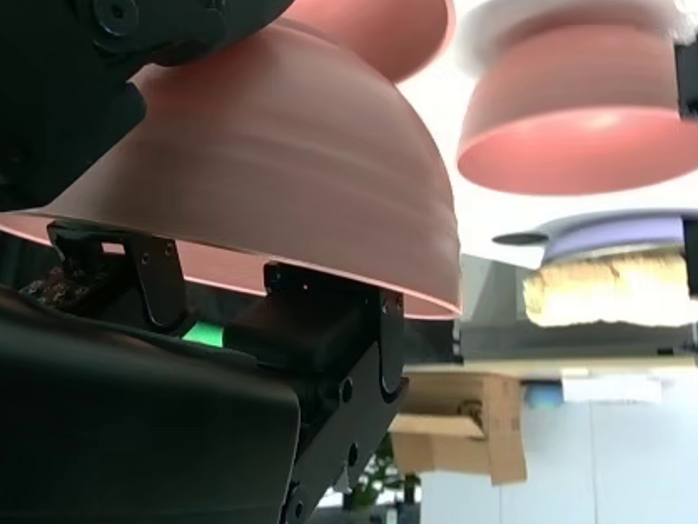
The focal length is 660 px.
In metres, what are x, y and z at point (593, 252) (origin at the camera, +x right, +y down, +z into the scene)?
(0.208, -0.009, 0.572)

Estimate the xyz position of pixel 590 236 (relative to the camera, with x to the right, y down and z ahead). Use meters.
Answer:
(0.208, -0.023, 0.580)

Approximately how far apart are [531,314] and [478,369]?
4.266 feet

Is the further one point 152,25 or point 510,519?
point 510,519

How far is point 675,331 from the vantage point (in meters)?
1.569

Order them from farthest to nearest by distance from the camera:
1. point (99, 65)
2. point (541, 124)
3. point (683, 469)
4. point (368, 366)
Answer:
point (683, 469), point (541, 124), point (368, 366), point (99, 65)

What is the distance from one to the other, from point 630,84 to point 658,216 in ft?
1.093

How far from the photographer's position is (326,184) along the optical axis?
113 mm

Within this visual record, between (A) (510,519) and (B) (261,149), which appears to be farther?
(A) (510,519)

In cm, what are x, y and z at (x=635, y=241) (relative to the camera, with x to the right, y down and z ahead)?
(23.2, -1.8, 54.5)

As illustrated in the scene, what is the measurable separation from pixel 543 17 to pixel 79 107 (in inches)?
10.45

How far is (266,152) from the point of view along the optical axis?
0.358ft

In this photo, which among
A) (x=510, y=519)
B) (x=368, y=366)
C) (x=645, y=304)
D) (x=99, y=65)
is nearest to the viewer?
(x=99, y=65)

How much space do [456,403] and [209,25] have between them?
1.916 m

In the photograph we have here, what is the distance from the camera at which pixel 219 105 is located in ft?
0.363

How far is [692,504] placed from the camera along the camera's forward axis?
1.709 metres

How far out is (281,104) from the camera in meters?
0.113

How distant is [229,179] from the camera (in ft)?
0.350

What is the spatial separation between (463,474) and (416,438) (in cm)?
24.1

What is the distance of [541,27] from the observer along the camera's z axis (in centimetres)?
30.7

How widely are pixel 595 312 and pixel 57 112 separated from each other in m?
0.612

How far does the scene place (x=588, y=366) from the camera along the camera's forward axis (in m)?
1.702

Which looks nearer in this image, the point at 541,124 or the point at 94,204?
the point at 94,204
